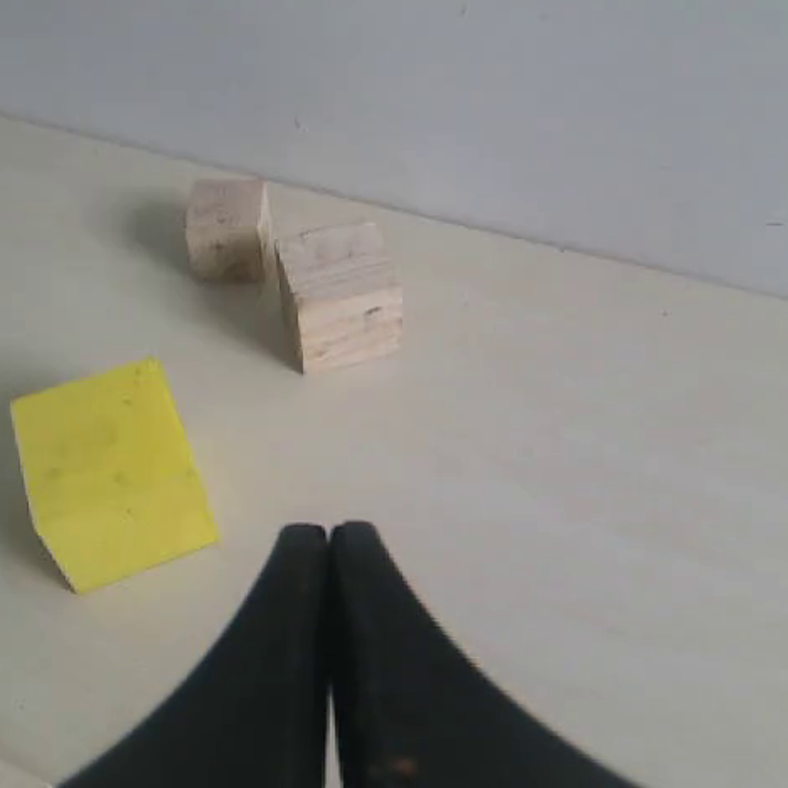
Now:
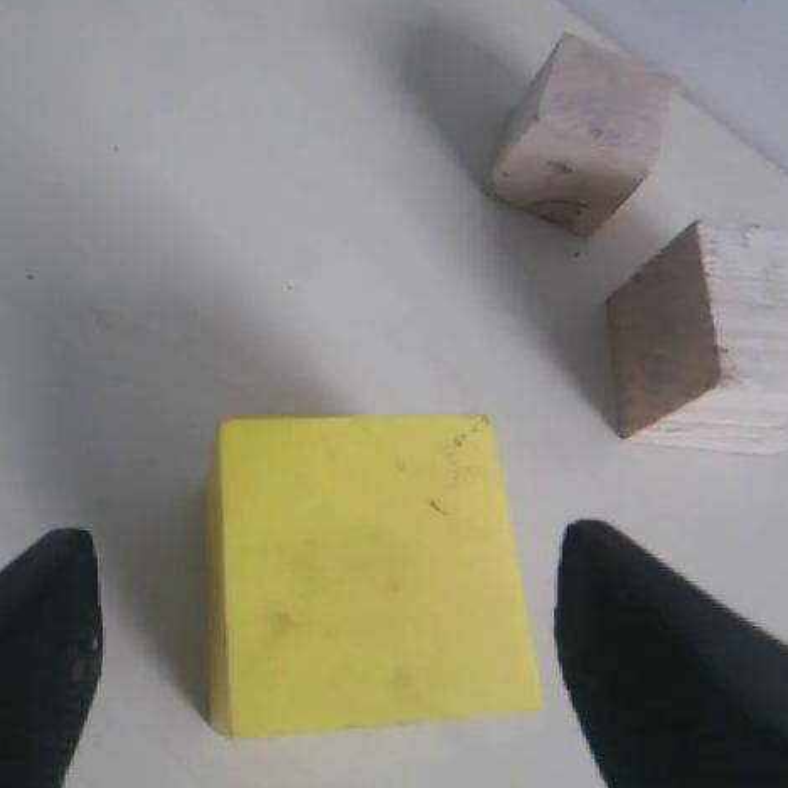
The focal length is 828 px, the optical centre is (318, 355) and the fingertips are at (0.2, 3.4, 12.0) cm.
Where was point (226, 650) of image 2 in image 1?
[28, 496]
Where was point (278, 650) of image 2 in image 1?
[53, 485]
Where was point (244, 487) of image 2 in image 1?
[26, 424]
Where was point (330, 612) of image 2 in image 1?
[78, 462]
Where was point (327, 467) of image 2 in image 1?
[69, 403]
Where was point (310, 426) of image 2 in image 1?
[58, 389]
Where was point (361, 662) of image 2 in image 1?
[97, 476]
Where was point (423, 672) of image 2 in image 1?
[131, 471]
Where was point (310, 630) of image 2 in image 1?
[69, 472]
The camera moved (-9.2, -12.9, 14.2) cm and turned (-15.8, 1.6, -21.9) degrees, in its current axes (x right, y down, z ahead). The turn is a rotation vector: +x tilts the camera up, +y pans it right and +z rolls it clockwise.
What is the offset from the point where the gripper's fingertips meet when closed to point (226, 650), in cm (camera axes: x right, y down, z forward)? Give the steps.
In image 1: (28, 496)
Lens distortion: small
With the camera's turn undone = (28, 496) rotated by (15.8, -1.6, 21.9) degrees = (11, 146)
Parallax in y = 146 - 650 = -504 px
Pixels from centre = 146 - 355 = -209 px
Depth = (focal length * move down - pixels from centre * move ahead) / parallax = (828 * (-12.9) - (-209) * 14.2) / (-504) = (-10681.2 - (-2967.8)) / (-504) = -7713.4 / (-504) = 15.3 cm
Right of the camera = (x - centre x) * depth / focal length = (226 - 318) * 15.3 / 828 = -1.7 cm
Down from the camera = (y - centre y) * depth / focal length = (650 - 355) * 15.3 / 828 = 5.5 cm
From the fingertips = (right, down, depth) - fingertips = (-1.7, 5.5, 15.3) - (0.2, 3.4, 12.0) = (-1.9, 2.1, 3.3) cm
Would closing now pinch that exact spot? no
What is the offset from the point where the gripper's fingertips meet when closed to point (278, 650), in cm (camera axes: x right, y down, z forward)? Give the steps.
In image 1: (53, 485)
Lens distortion: small
With the camera's turn undone = (53, 485) rotated by (15.8, -1.6, 21.9) degrees = (38, 145)
Parallax in y = 145 - 650 = -505 px
Pixels from centre = 145 - 355 = -210 px
Depth = (focal length * move down - pixels from centre * move ahead) / parallax = (828 * (-12.9) - (-210) * 14.2) / (-505) = (-10681.2 - (-2982)) / (-505) = -7699.2 / (-505) = 15.2 cm
Right of the camera = (x - centre x) * depth / focal length = (278 - 318) * 15.2 / 828 = -0.7 cm
Down from the camera = (y - centre y) * depth / focal length = (650 - 355) * 15.2 / 828 = 5.4 cm
From the fingertips = (right, down, depth) - fingertips = (-0.7, 5.4, 15.2) - (0.2, 3.4, 12.0) = (-0.9, 2.0, 3.2) cm
Would closing now pinch that exact spot? no
